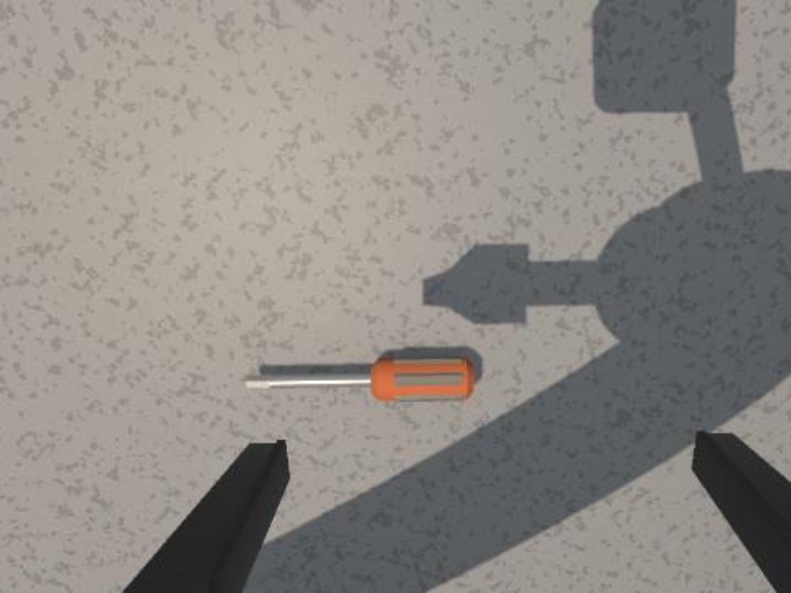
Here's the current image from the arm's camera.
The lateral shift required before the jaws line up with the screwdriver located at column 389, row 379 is 0.035 m left.
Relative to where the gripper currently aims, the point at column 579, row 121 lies 0.044 m right and 0.074 m up.
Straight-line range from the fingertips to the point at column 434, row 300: 0.121 m.
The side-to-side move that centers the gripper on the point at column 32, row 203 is 0.177 m left.
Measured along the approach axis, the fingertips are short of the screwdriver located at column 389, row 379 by 0.099 m.
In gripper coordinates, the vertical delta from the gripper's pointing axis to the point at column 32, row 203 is 0.042 m up.
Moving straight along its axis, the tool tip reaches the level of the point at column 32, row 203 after 0.118 m.
